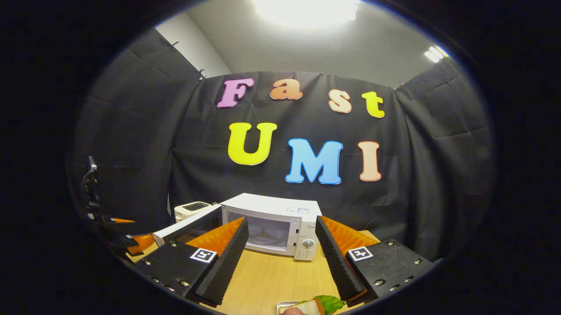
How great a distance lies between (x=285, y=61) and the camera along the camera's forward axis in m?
1.924

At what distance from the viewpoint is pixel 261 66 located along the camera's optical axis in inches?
81.92

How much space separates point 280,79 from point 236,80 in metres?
0.362

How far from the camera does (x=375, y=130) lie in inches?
32.60

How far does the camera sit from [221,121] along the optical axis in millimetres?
917

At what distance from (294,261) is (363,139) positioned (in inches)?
35.27

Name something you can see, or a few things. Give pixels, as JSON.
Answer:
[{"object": "sandwich", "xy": [316, 305]}]

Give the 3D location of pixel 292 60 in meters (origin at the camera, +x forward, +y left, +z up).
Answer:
(1.872, -0.193, 1.981)

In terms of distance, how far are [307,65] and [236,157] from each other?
7.542ft

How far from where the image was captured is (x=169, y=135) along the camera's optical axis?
836mm

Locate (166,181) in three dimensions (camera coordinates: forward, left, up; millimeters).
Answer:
(851, 935, -197)

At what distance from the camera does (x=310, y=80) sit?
3.070 feet

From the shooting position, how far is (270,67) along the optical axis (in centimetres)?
209.7

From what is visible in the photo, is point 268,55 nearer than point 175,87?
No

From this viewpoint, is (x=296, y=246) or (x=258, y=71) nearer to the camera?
(x=296, y=246)

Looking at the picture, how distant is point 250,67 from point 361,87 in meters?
2.196

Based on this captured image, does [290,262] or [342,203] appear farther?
[342,203]

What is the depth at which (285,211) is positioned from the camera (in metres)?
0.514
